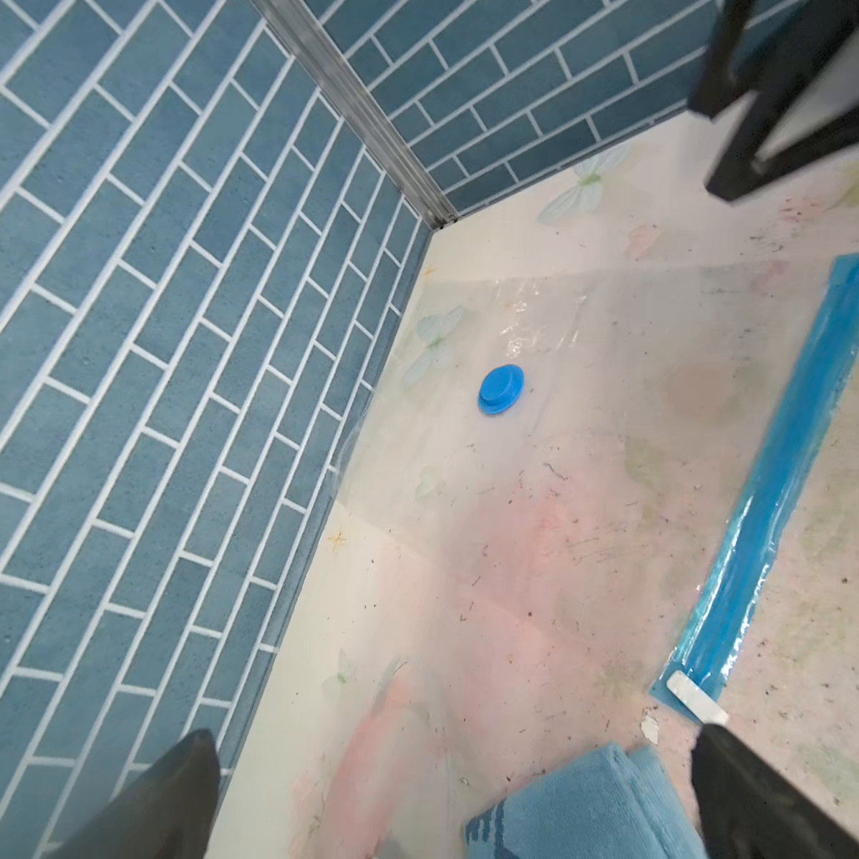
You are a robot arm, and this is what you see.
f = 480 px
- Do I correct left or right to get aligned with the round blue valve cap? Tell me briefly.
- Easy: right.
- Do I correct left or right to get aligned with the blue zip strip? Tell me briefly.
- Easy: right.
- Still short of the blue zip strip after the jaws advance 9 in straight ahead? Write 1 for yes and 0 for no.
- 0
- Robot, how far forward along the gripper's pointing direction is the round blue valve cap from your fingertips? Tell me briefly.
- Around 15.1 in to go.
